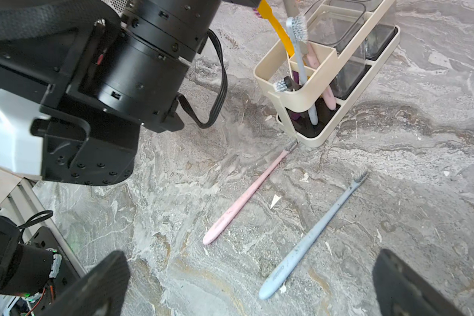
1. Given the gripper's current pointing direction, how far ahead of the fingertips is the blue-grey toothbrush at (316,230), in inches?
6.0 in more.
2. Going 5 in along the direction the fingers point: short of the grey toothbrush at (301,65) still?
yes
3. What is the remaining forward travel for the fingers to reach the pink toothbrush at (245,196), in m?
0.215 m in the pointing direction.
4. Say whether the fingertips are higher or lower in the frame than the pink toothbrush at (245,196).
In the frame, the fingertips appear lower than the pink toothbrush at (245,196).
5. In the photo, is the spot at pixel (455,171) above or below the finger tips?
The spot at pixel (455,171) appears above the finger tips in the photo.
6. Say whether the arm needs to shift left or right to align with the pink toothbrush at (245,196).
Pretty sure it's left.
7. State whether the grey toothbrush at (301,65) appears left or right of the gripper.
That's right.
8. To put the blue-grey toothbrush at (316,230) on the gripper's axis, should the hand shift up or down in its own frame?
The gripper should go down.
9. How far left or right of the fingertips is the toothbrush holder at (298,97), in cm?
5.0 cm to the right.
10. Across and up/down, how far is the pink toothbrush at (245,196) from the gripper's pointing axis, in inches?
You'd move 0.5 in to the left and 6.4 in down.
